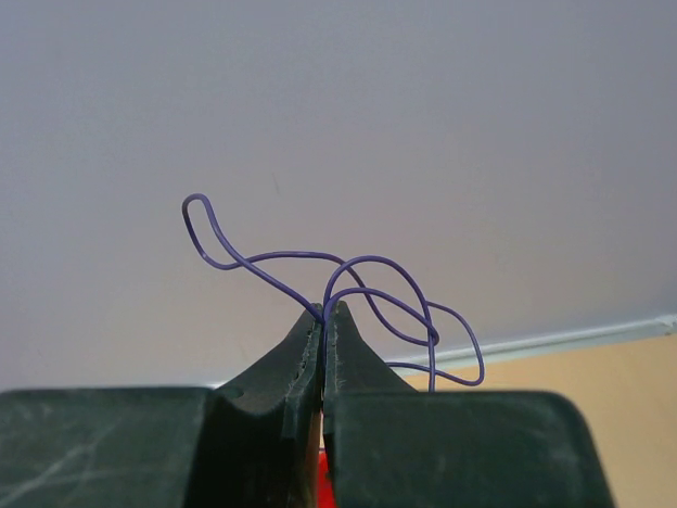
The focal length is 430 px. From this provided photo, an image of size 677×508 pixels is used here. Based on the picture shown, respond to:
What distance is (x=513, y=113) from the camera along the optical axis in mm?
415

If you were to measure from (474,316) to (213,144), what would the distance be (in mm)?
405

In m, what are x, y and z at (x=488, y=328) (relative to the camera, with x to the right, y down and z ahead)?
(0.215, 0.106, 0.608)

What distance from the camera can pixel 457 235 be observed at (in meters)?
0.51

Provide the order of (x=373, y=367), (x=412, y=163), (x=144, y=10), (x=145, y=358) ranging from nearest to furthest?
(x=373, y=367)
(x=144, y=10)
(x=412, y=163)
(x=145, y=358)

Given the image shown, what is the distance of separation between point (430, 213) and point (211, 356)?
395 millimetres

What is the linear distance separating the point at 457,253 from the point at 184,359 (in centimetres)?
43.4

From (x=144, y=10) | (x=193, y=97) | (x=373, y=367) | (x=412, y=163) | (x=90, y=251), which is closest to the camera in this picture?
(x=373, y=367)

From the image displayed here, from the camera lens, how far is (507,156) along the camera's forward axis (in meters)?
0.44

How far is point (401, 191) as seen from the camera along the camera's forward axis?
471 millimetres

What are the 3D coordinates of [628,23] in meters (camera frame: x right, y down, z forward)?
(0.251, -0.199, 0.365)

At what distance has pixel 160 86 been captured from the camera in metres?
0.40

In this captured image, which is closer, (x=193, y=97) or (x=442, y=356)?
(x=193, y=97)

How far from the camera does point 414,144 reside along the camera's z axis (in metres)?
0.44

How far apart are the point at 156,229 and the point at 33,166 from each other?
13.7cm

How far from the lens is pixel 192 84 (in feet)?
1.31

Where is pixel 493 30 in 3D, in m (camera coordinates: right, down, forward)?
(0.135, -0.194, 0.370)

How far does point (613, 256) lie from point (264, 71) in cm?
46.4

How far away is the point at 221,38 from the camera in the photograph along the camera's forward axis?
0.38 m

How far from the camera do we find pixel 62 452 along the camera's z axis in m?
0.03

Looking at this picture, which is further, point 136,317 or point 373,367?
point 136,317

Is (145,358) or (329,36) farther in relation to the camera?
(145,358)

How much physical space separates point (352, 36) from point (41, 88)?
29.3 centimetres
